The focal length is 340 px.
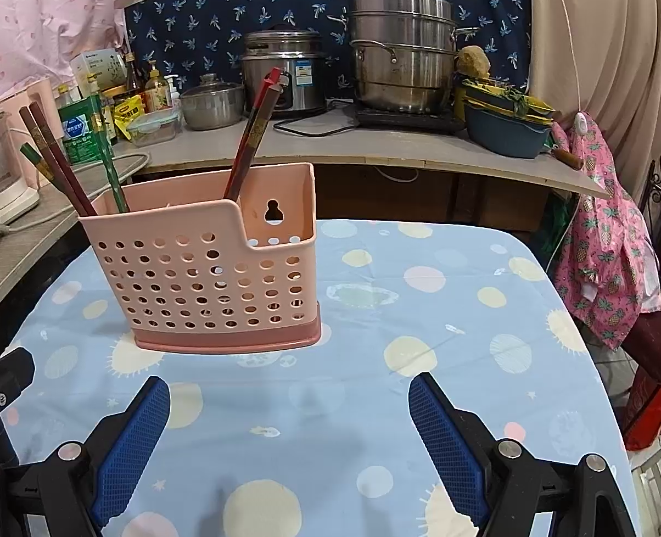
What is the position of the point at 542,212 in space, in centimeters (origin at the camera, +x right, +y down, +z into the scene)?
(56.2, -15.5, 76.6)

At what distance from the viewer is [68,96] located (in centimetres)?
72.2

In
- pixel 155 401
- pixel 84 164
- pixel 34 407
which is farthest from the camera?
pixel 84 164

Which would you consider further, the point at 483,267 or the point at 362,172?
the point at 362,172

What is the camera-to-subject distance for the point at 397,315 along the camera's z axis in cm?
32.7

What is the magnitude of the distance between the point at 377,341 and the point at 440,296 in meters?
0.095

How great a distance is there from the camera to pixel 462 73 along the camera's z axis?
79.8 cm

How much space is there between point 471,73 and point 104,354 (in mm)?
1023

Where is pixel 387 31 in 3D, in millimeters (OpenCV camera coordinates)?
(150, -550, 646)

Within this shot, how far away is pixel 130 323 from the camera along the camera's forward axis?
10.95 inches

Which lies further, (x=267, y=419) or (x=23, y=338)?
(x=23, y=338)

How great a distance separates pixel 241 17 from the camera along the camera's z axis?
0.899 m

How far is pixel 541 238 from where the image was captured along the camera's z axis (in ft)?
2.693

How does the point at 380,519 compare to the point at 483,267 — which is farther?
the point at 483,267

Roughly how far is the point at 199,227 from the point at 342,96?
3.558ft

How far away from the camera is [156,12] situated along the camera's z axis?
85.4 cm

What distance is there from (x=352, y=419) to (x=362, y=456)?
0.031 m

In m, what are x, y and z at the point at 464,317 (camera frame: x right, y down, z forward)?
(0.136, 0.047, 0.323)

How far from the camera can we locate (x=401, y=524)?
0.563 ft

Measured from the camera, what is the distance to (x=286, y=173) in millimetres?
265

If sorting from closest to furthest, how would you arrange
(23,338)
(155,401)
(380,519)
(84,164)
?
(155,401), (380,519), (23,338), (84,164)

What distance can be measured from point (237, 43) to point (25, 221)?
3.031 feet

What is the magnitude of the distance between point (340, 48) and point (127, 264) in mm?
1071
